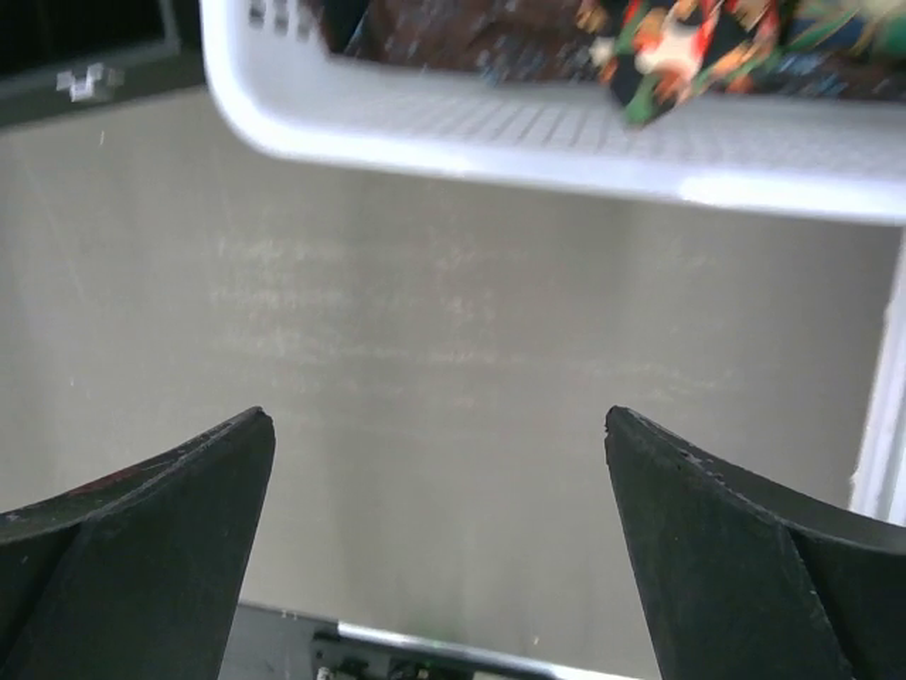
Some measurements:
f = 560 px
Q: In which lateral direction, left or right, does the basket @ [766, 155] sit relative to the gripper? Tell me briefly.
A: I'd say right.
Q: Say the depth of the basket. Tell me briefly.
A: The depth is 20 centimeters.
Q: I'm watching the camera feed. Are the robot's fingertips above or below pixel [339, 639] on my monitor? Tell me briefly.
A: The robot's fingertips appear above pixel [339, 639] in the photo.
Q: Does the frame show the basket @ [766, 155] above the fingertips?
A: Yes.
